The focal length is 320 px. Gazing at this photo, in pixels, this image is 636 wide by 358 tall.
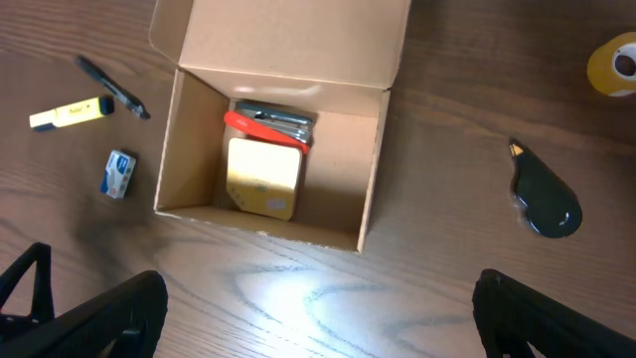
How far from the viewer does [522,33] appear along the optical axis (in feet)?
1.084

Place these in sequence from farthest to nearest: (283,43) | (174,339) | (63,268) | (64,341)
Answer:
1. (63,268)
2. (174,339)
3. (283,43)
4. (64,341)

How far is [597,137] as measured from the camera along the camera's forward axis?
314 millimetres

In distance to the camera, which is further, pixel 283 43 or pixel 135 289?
pixel 283 43

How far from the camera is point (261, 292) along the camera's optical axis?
0.373 metres

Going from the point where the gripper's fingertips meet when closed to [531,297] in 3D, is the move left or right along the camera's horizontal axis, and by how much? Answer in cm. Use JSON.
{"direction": "right", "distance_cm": 4.9}

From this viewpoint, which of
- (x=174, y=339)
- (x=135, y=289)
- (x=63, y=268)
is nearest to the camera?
(x=135, y=289)

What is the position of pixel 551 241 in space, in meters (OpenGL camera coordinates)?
(0.235, -0.063, -0.318)

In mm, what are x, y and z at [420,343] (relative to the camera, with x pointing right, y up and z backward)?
(112, -175, -338)

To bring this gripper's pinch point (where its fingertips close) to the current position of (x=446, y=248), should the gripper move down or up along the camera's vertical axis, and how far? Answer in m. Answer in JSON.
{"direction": "down", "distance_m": 0.039}

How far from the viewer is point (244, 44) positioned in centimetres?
28.1

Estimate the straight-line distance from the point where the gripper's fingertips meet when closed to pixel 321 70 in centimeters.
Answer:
21.3

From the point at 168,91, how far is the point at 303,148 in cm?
19.6

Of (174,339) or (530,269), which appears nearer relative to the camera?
(530,269)

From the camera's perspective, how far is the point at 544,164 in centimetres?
32.0

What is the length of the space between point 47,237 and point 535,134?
2.001 feet

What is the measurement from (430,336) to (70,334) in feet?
1.145

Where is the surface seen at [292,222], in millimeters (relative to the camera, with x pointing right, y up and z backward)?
(-25, -50, -364)

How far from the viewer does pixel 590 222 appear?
0.312 meters

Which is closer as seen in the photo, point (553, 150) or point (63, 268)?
point (553, 150)

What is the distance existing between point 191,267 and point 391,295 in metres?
0.238

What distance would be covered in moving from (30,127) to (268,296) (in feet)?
1.334

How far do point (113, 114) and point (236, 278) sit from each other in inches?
10.50

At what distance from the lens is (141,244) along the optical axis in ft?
1.330

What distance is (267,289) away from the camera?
1.220 ft

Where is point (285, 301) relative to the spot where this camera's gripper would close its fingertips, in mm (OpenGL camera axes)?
(-33, -107, -273)

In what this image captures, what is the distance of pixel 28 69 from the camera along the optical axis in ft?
1.469
